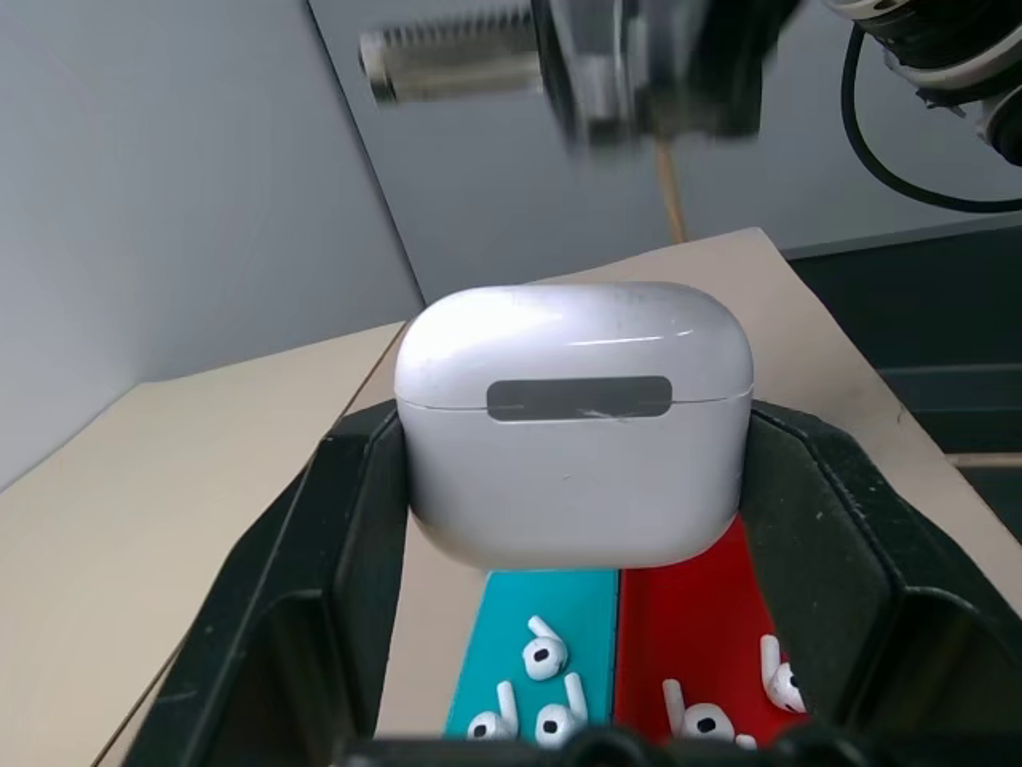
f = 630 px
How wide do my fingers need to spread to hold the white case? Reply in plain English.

Probably around 47 mm.

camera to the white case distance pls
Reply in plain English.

Roughly 87 mm from the viewpoint.

